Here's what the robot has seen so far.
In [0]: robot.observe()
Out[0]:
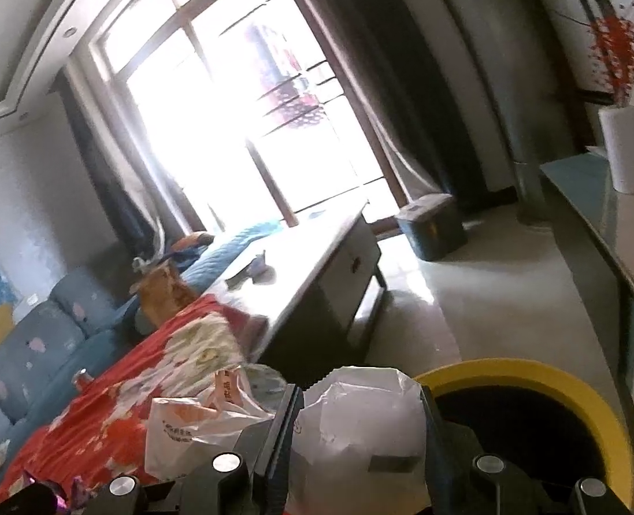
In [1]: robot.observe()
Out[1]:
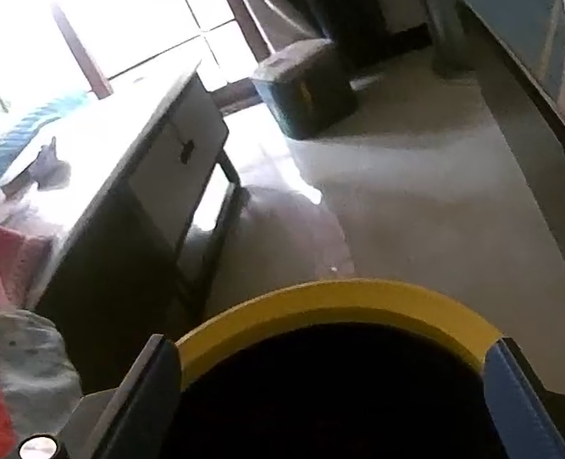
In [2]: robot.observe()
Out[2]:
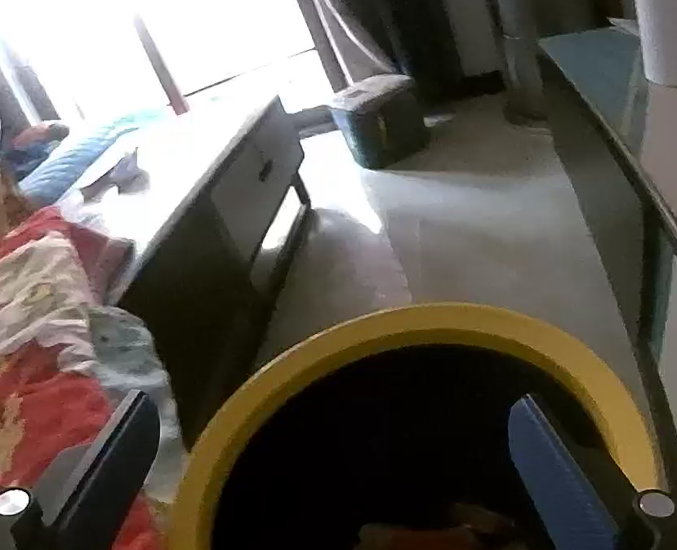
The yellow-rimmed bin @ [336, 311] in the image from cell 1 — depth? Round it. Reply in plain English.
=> Depth: 0.3 metres.
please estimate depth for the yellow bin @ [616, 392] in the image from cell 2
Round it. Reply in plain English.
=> I'd estimate 0.2 metres.
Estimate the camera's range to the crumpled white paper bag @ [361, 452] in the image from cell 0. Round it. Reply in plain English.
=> 0.1 metres or so.
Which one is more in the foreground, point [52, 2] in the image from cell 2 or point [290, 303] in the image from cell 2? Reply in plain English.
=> Point [290, 303] in the image from cell 2 is closer to the camera.
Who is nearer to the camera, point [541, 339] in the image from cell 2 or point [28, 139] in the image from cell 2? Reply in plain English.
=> Point [541, 339] in the image from cell 2 is the nearer one.
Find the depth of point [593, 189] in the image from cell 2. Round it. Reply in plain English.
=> 0.8 metres.
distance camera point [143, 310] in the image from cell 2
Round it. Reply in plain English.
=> It's roughly 0.8 metres from the lens.
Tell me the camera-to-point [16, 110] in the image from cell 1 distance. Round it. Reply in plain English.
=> I'd say 2.3 metres.
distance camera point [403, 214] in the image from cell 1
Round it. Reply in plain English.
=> Looks like 1.2 metres.
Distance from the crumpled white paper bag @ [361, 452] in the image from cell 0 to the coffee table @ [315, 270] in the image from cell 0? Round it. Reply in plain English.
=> I get 1.0 metres.
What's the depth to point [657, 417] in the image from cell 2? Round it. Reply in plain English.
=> The camera is 0.6 metres from point [657, 417] in the image from cell 2.
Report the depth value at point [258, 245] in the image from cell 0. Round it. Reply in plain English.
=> 1.8 metres from the camera.
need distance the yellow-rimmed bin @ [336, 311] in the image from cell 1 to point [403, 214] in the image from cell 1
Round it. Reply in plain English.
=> They're about 0.9 metres apart.
